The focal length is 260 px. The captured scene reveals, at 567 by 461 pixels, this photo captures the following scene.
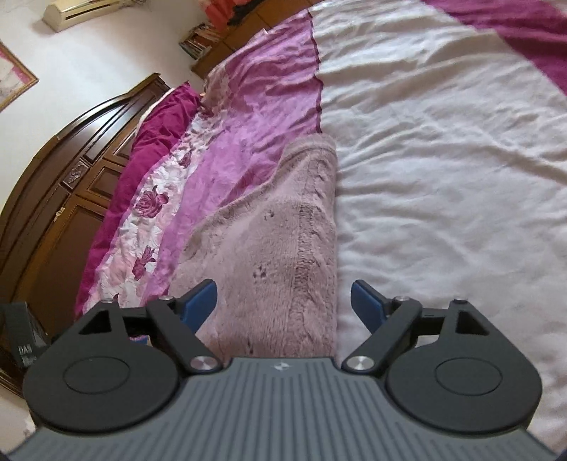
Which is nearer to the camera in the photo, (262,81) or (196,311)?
(196,311)

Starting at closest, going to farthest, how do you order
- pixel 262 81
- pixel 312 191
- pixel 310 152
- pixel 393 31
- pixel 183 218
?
pixel 312 191 → pixel 310 152 → pixel 393 31 → pixel 183 218 → pixel 262 81

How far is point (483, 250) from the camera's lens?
13.0 cm

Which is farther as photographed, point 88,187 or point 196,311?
point 88,187

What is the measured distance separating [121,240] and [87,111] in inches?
41.30

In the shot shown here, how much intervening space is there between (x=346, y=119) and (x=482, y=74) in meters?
0.185

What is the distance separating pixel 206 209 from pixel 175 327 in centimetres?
38.5

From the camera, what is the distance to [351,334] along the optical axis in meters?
0.158

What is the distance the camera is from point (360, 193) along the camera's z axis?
233mm

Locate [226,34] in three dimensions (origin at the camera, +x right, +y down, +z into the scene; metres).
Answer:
(-0.476, -1.593, 1.801)

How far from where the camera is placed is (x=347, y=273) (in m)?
0.197

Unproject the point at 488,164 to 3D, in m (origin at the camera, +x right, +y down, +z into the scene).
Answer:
(0.157, -0.044, 0.154)

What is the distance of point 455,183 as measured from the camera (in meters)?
0.170

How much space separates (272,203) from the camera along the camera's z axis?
23.2 cm

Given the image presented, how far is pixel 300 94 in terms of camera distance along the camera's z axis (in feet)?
1.580

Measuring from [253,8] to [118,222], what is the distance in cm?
197.1

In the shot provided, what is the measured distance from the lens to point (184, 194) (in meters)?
0.617

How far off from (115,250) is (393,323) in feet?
2.557

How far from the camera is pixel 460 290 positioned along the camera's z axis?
0.418 ft

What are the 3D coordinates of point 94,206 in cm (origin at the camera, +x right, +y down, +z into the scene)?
(-83.5, -6.6, 95.8)

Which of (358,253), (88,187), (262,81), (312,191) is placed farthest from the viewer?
(88,187)

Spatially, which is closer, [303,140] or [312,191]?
[312,191]

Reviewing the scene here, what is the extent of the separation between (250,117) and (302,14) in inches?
21.17
